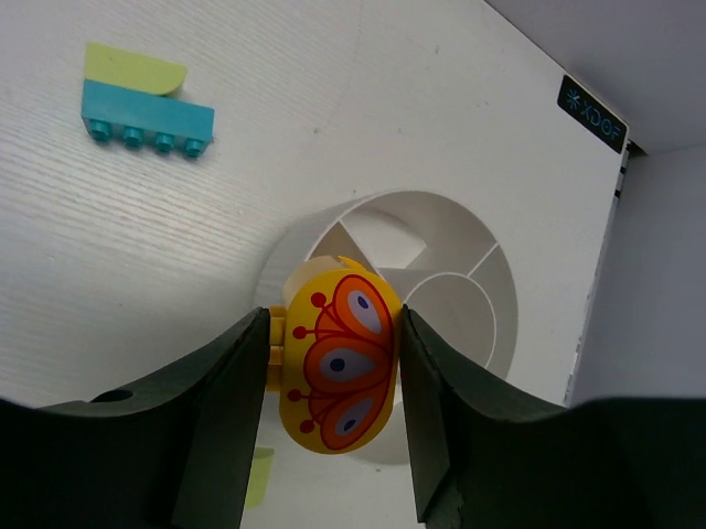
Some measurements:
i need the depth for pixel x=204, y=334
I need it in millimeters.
Its depth is about 272 millimeters.
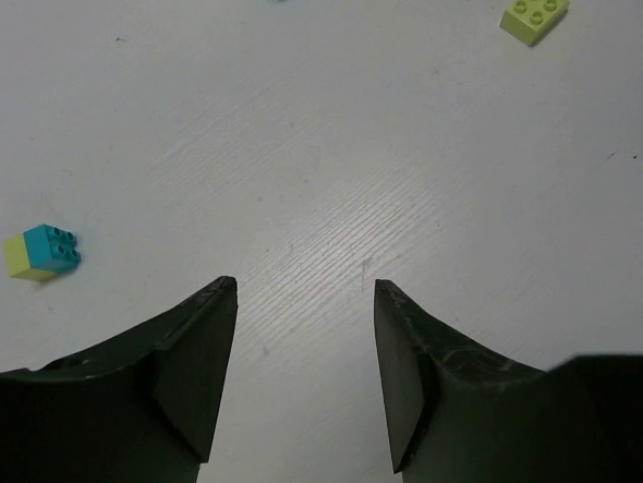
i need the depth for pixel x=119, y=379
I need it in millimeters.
Its depth is about 65 millimeters.
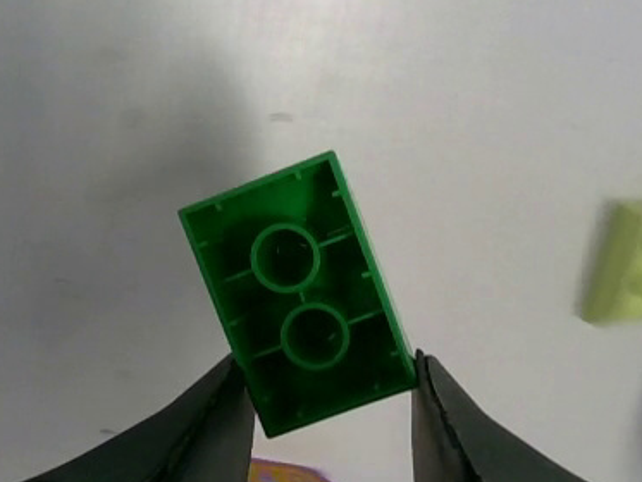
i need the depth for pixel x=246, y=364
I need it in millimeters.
Its depth is about 128 millimeters.
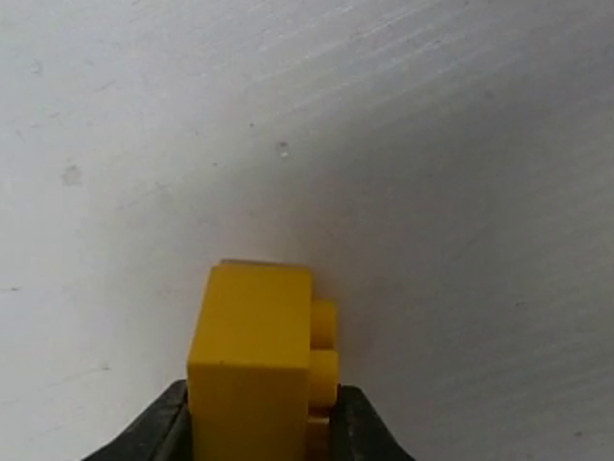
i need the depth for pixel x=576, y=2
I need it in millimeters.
Its depth is about 118 millimeters.
